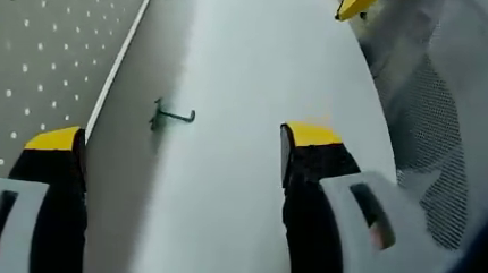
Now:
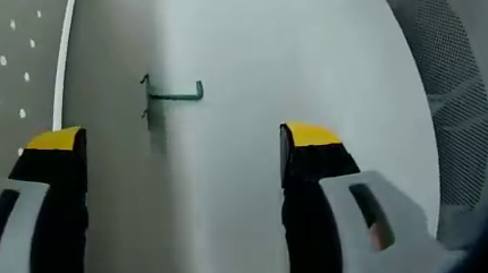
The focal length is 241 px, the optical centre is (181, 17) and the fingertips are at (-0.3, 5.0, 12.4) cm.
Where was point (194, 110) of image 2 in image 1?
[185, 129]
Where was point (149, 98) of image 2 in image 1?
[157, 113]
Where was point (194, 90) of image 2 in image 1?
[188, 115]
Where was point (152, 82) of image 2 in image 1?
[163, 103]
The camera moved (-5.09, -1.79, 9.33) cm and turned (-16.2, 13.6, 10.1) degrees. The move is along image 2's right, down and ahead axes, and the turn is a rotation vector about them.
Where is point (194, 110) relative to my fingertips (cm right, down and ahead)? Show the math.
Match in image 1: (185, 129)
Lens distortion: too large to triangulate
Depth ≈ 16.9 cm
Right of the camera ≈ 1.0 cm
Down from the camera ≈ 6.9 cm
From the fingertips = (right, down, depth) - fingertips = (1.0, 6.9, 16.9) - (-0.3, 5.0, 12.4) = (1.3, 1.9, 4.5) cm
Is that point where the fingertips would close? no
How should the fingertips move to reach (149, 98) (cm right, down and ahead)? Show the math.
Match in image 1: (157, 113)
Lens distortion: too large to triangulate
Depth ≈ 17.2 cm
Right of the camera ≈ -2.4 cm
Down from the camera ≈ 6.1 cm
From the fingertips = (right, down, depth) - fingertips = (-2.4, 6.1, 17.2) - (-0.3, 5.0, 12.4) = (-2.1, 1.1, 4.8) cm
Is that point where the fingertips would close? no
